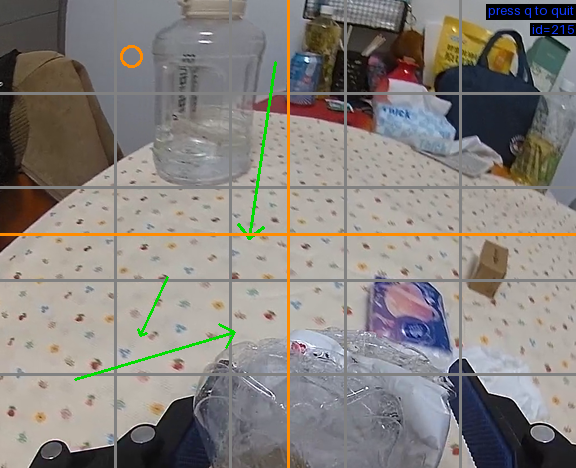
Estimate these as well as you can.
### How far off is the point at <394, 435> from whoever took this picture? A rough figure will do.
3 inches

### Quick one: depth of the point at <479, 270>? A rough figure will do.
11 inches

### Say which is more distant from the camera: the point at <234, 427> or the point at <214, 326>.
The point at <214, 326>

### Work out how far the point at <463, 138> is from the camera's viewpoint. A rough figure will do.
24 inches

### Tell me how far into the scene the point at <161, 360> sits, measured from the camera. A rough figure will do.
8 inches

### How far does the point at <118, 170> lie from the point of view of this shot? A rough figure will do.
15 inches

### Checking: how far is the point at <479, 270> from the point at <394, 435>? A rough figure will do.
9 inches

